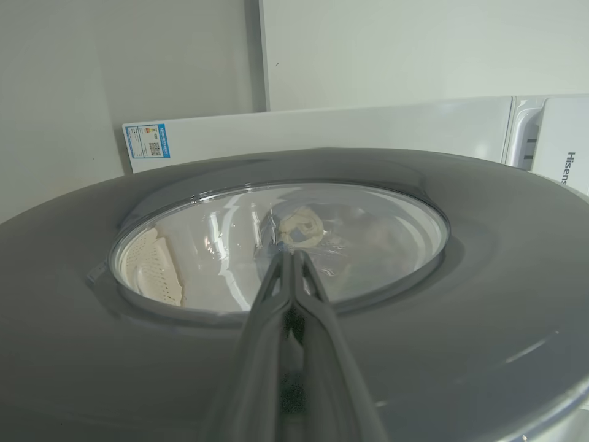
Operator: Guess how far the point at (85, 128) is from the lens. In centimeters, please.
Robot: Roughly 52.2 centimeters.
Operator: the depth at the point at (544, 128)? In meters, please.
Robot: That's 0.346 meters.
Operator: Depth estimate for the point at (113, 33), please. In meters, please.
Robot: Its depth is about 0.549 meters.
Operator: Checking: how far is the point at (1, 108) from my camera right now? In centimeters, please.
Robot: It's roughly 40.0 centimeters from the lens.
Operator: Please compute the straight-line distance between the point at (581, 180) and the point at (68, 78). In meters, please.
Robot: ~0.770 meters
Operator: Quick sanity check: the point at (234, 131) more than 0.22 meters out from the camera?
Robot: yep
